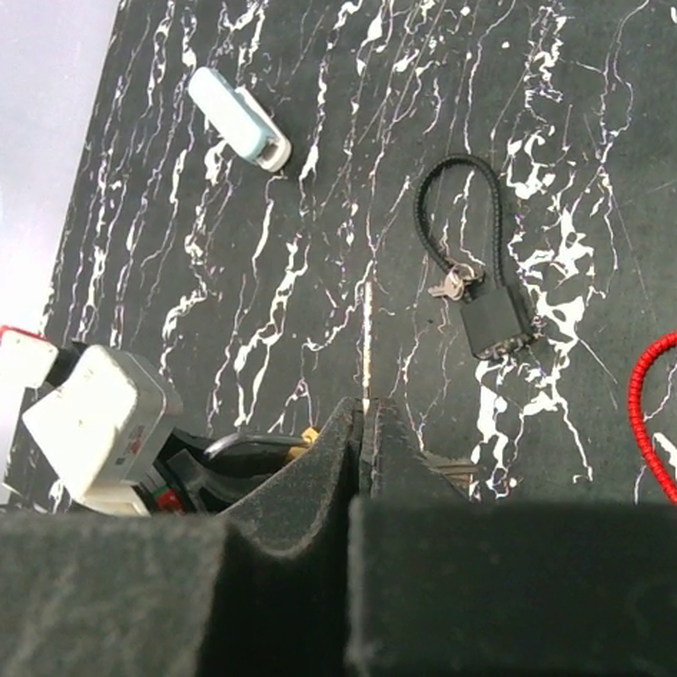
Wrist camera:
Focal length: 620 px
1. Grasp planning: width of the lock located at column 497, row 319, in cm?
3.6 cm
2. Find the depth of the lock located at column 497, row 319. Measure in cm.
34.3 cm
